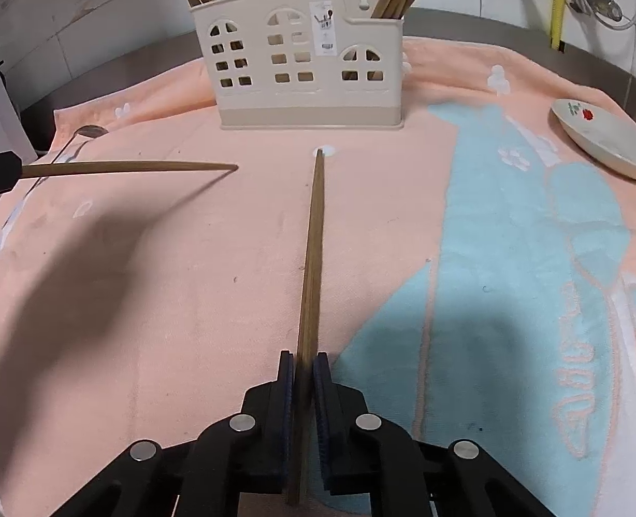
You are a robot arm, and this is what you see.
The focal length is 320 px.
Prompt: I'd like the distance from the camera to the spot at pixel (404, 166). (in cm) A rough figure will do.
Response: 23 centimeters

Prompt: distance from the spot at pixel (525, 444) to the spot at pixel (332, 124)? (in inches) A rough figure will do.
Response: 11 inches

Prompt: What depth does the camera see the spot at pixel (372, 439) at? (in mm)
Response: 70 millimeters

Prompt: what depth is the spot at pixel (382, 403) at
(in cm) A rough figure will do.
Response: 11 centimeters

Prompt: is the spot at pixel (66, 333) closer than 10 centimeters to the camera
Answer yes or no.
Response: no

